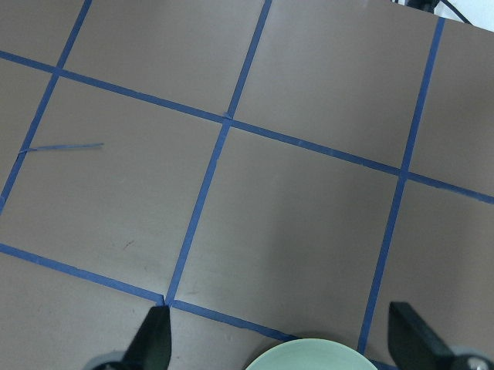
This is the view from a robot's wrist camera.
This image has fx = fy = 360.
Looking down from my wrist, is the pale green plate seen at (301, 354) off to my left? Format: JSON Answer: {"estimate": false}
In image space from the wrist cam, does the gripper go up or down toward the pale green plate? Format: JSON Answer: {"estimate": "down"}
Find the depth of the pale green plate. I need it in centimetres. A rough figure will do. Format: JSON Answer: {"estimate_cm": 42}
